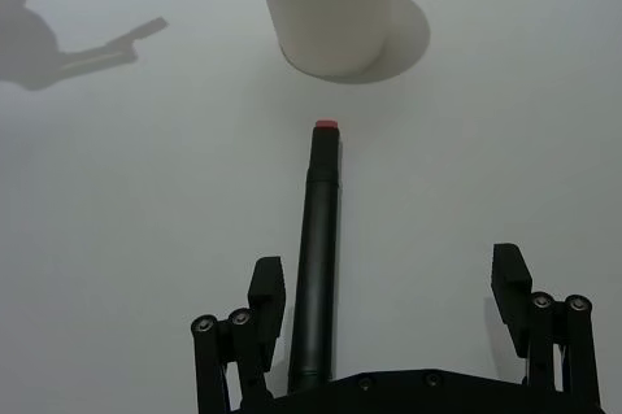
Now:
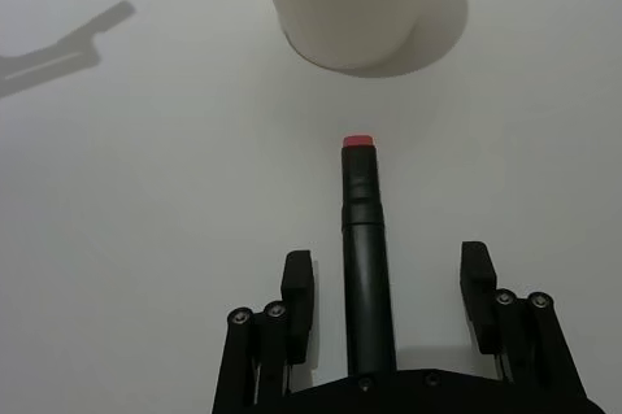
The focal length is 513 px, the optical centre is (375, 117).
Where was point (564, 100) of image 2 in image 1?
[501, 109]
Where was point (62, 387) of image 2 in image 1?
[87, 285]
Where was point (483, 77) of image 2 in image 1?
[438, 88]
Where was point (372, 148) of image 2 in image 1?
[336, 130]
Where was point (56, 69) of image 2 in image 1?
[103, 63]
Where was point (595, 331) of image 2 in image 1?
hidden
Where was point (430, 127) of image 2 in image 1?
[390, 123]
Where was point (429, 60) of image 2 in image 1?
[395, 73]
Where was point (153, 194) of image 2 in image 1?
[169, 156]
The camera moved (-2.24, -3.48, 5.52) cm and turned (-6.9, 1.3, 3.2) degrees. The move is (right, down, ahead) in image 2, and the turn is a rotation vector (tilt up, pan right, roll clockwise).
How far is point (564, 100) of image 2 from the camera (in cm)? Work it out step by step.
Same point in image 1: (501, 109)
Lens distortion: small
Without the rotation = (501, 109) rotated by (6.9, -1.3, -3.2) degrees = (488, 40)
Disparity in x = 488 - 564 = -76 px
Pixels from centre = 488 - 375 = 113 px
Depth = (focal length * move right - pixels from centre * move ahead) / disparity = (513 * (-2.24) - 113 * 5.52) / (-76) = (-1149.12 - 623.76) / (-76) = -1772.88 / (-76) = 23.3 cm
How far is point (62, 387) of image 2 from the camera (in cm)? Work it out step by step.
Same point in image 1: (87, 285)
Lens distortion: small
Without the rotation = (87, 285) rotated by (6.9, -1.3, -3.2) degrees = (89, 236)
Disparity in y = 236 - 387 = -151 px
Pixels from centre = 236 - 117 = 119 px
Depth = (focal length * move down - pixels from centre * move ahead) / disparity = (513 * (-3.48) - 119 * 5.52) / (-151) = (-1785.24 - 656.88) / (-151) = -2442.12 / (-151) = 16.2 cm
